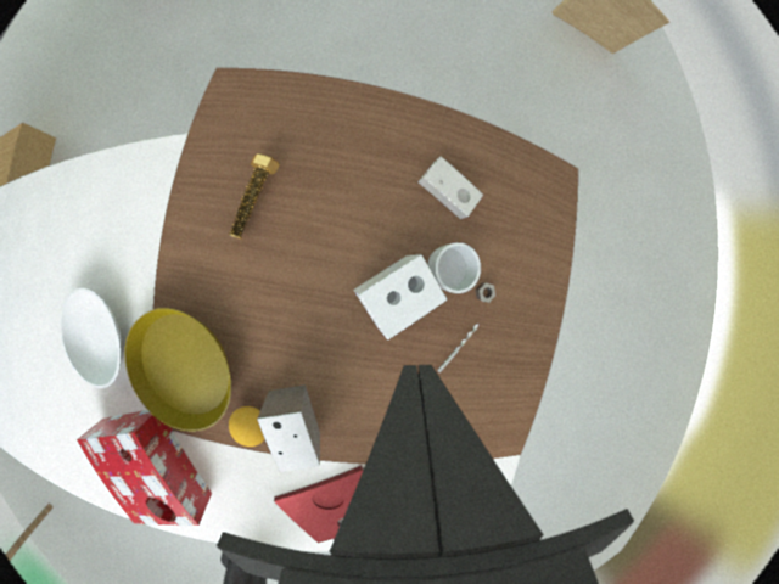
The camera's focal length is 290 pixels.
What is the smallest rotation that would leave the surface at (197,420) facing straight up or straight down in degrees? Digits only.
68
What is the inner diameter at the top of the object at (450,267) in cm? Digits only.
4
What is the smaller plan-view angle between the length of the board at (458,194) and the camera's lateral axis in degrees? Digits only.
38
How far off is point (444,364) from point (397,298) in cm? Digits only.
10
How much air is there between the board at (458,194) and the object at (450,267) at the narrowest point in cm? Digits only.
3
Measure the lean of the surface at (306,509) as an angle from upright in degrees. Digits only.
90
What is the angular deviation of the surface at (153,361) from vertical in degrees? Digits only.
90
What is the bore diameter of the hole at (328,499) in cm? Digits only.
4
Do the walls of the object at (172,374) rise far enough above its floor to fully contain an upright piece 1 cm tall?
Yes.
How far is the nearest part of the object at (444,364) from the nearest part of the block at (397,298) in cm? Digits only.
7
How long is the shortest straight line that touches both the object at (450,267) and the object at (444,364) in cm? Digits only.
5
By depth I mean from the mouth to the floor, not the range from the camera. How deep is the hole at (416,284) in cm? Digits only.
2
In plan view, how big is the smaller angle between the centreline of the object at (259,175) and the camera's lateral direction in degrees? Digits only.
70
